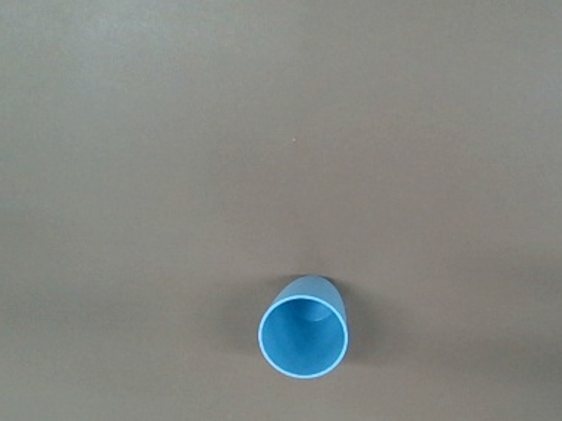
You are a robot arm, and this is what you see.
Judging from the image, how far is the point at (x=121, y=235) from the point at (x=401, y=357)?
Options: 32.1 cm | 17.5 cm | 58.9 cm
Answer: 32.1 cm
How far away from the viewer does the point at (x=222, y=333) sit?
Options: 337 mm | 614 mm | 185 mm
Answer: 614 mm
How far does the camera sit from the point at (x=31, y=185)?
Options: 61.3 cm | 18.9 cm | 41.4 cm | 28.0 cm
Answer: 61.3 cm
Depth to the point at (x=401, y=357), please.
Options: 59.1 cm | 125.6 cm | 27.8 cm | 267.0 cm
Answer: 59.1 cm
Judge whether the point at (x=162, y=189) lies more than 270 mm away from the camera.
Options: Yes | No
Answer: Yes
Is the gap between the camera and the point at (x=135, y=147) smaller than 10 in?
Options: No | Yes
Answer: No
